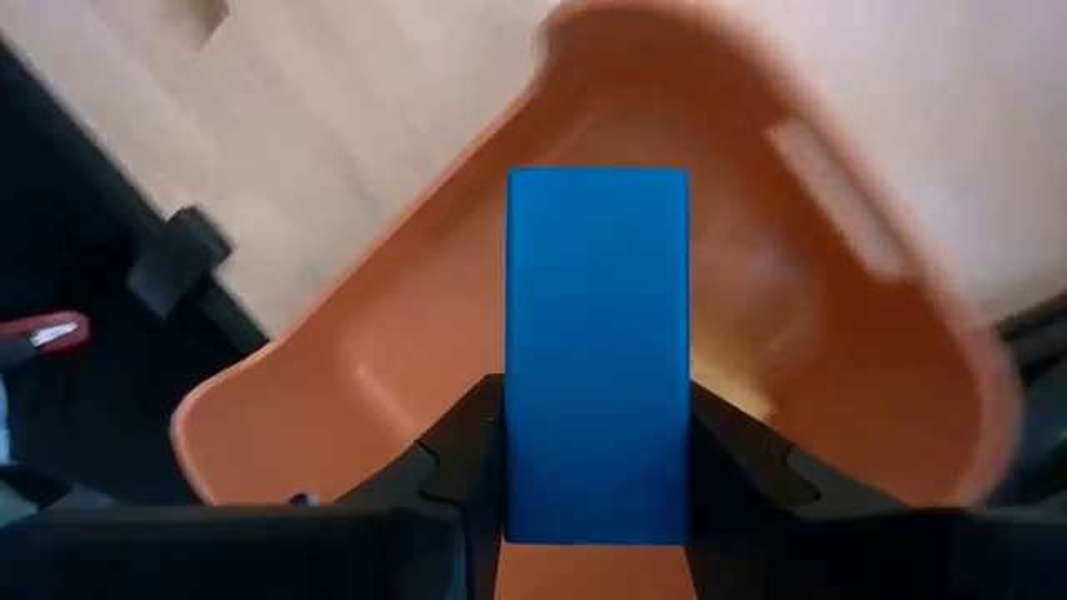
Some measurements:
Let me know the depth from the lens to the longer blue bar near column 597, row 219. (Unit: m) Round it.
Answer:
0.09m from the camera.
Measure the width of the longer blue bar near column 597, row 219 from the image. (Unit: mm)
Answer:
The longer blue bar near column 597, row 219: about 28mm.
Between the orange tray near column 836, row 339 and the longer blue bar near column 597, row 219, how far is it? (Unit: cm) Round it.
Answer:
About 14cm.
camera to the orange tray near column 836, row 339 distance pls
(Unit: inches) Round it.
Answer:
It's roughly 7in from the lens.
